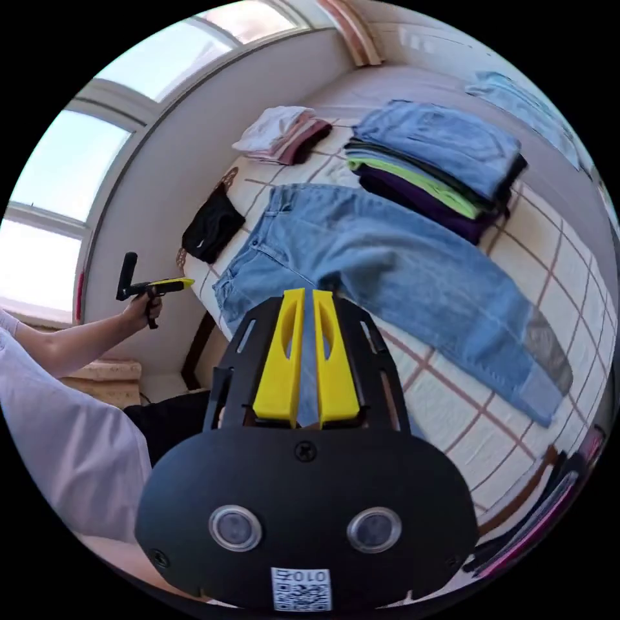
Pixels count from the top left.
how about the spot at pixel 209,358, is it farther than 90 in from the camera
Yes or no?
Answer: no
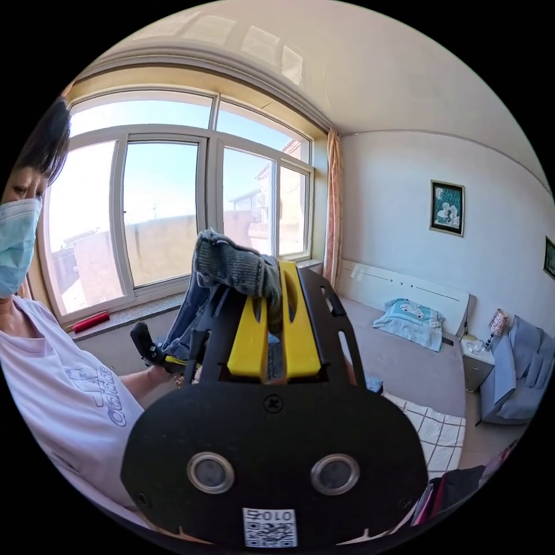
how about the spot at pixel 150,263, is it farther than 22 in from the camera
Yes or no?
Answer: yes
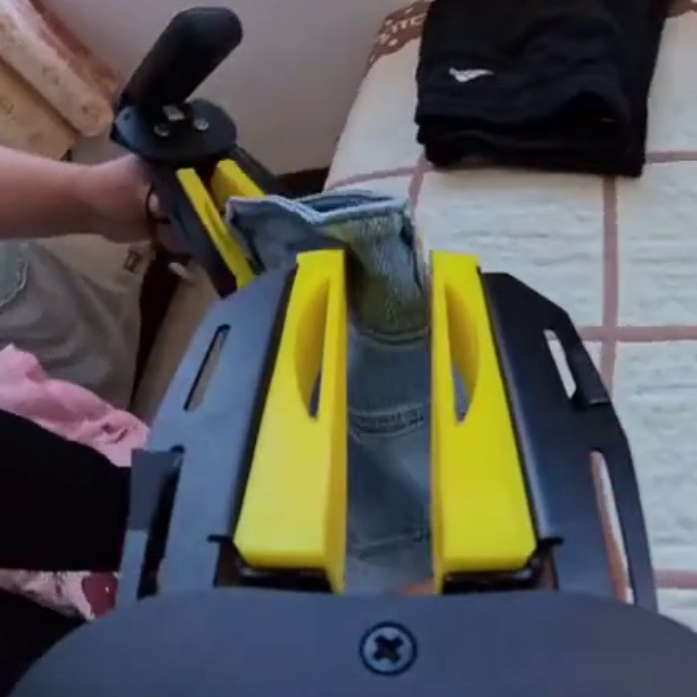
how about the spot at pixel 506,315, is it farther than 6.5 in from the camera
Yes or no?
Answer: no
